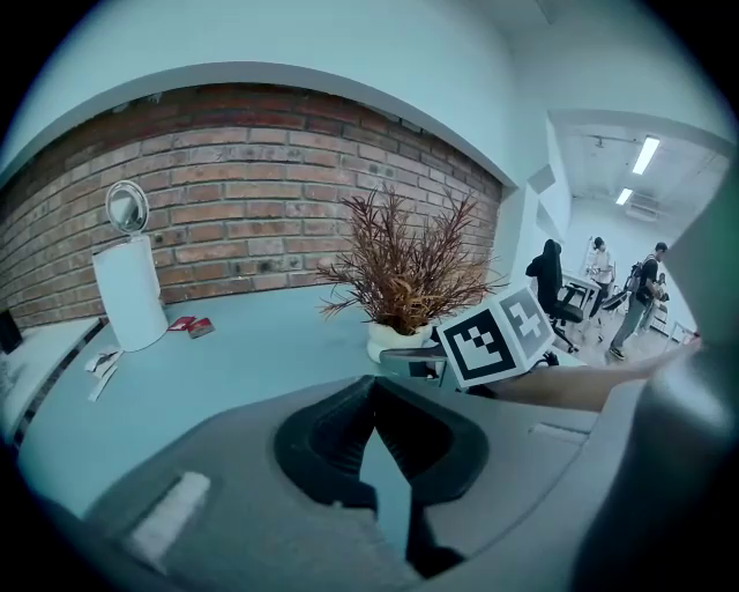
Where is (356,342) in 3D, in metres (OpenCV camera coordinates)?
(-0.029, 0.097, 0.337)

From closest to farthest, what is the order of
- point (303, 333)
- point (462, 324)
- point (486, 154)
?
point (462, 324)
point (303, 333)
point (486, 154)

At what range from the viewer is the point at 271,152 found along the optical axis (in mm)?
392

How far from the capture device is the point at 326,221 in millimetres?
558

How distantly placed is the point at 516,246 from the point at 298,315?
1460mm

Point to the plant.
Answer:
(405, 271)

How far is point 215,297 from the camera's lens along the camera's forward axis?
1.470 feet

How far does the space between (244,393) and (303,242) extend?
47.0cm

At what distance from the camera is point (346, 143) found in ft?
1.594

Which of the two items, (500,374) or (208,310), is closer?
(500,374)

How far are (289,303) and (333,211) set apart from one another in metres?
0.339

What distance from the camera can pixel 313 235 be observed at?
553 millimetres

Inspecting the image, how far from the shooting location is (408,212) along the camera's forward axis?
2.314 ft

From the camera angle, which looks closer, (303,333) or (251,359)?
(251,359)

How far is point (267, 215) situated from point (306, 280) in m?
0.249

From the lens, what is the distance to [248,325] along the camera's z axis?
346mm

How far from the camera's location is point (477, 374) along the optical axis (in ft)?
0.419

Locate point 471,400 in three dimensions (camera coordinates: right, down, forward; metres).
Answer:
(0.048, 0.051, 0.068)
